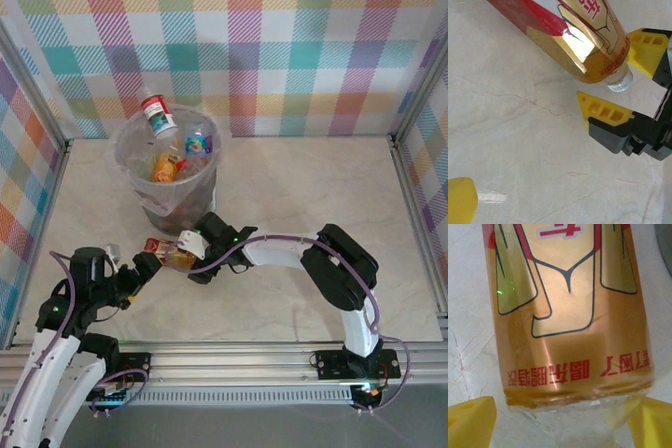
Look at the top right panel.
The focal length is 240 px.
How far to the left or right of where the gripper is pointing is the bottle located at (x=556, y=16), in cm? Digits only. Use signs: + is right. -2.7
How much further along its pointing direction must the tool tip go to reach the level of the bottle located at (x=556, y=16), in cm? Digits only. 10.0
